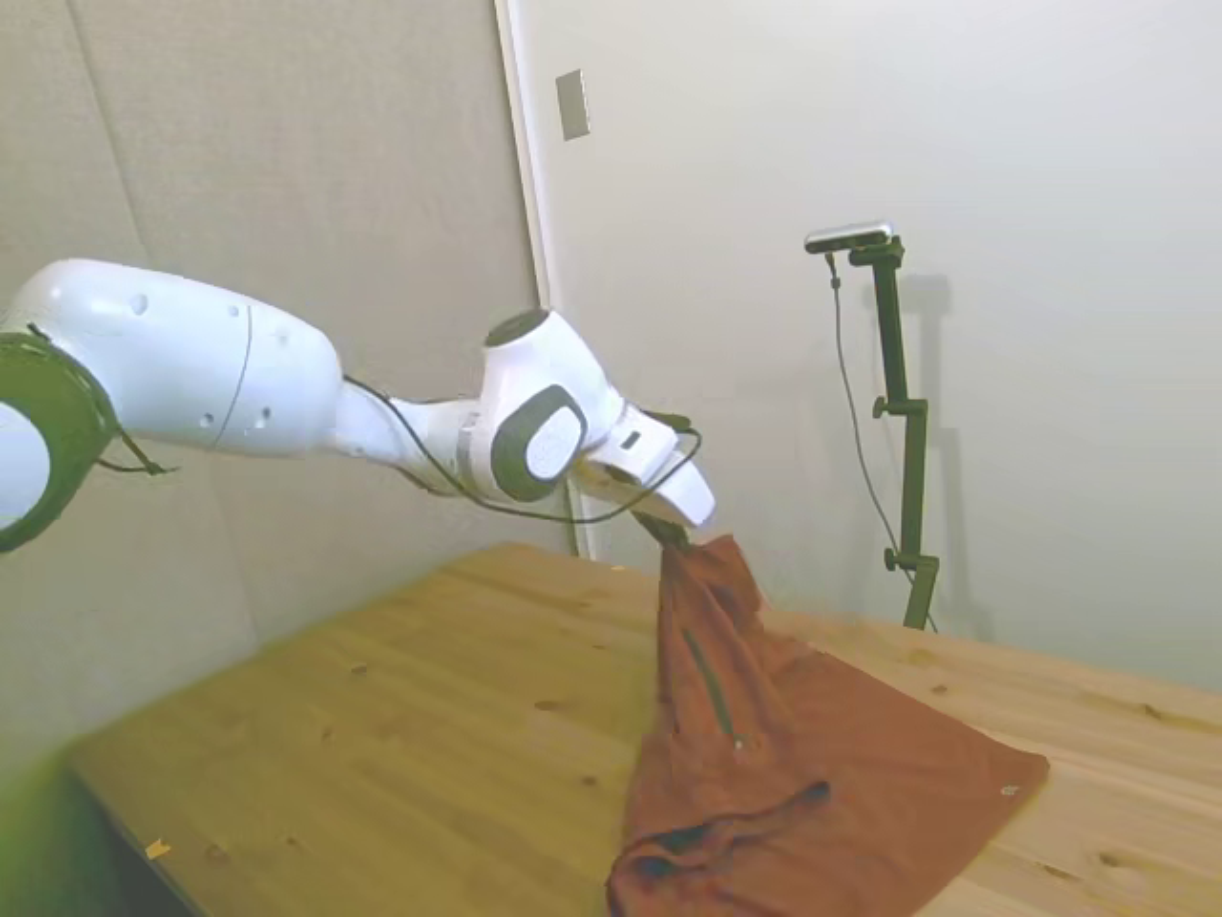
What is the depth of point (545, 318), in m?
0.687
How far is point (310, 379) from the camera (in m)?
0.509
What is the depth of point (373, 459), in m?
0.687
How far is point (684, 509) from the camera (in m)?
0.739
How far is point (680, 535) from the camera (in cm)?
86.4
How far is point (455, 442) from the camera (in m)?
0.685
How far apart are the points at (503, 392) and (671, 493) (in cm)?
18.8
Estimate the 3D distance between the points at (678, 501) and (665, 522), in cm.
10.6
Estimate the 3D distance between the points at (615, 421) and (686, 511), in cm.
11.1
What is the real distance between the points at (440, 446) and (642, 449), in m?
0.189
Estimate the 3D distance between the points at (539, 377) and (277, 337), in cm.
23.9
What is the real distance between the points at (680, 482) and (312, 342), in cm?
36.2
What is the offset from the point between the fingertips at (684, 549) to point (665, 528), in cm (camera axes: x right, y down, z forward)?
-2.6, -2.9, -5.0
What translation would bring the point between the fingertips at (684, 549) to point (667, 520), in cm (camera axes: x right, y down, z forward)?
-2.4, -3.8, -5.2
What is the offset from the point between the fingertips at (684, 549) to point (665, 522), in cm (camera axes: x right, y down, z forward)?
-2.6, -3.6, -5.4
